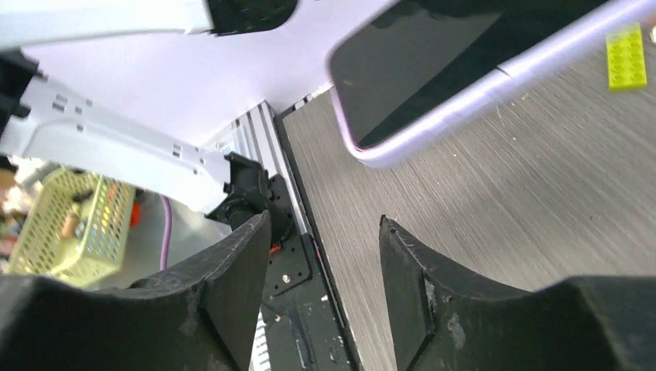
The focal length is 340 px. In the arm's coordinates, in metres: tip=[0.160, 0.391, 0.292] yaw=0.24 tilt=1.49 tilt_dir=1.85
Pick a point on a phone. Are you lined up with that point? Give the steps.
Phone: at (440, 57)
Going straight down, the gripper lands at: (442, 334)
Error right in the picture: about 0.065 m
Error up in the picture: about 0.043 m
Picture right, in the arm's axes = (cos(yaw), sin(yaw)) = (cos(0.24), sin(0.24)) = (0.971, 0.238)
Picture up, in the arm's axes = (-sin(yaw), cos(yaw)) = (-0.238, 0.971)
Move = error right * picture right + error up * picture up = 0.065 * (0.971, 0.238) + 0.043 * (-0.238, 0.971) = (0.053, 0.057) m
Goal = tip + move = (0.160, 0.391) + (0.053, 0.057) = (0.213, 0.448) m
Distance to move = sqrt(0.053^2 + 0.057^2) = 0.078 m
Lined up (within 0.02 m)? 0.078 >= 0.02, so no
